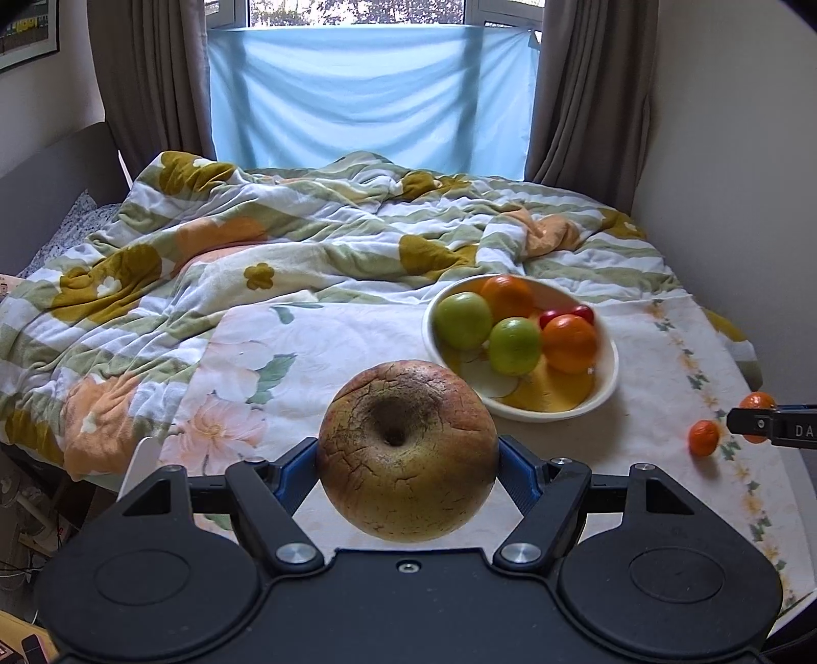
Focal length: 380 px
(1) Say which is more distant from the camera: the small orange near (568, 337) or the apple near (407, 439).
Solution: the small orange
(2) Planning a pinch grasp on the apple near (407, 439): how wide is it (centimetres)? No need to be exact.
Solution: 6 cm
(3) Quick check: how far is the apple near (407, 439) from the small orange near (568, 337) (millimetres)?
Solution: 259 mm
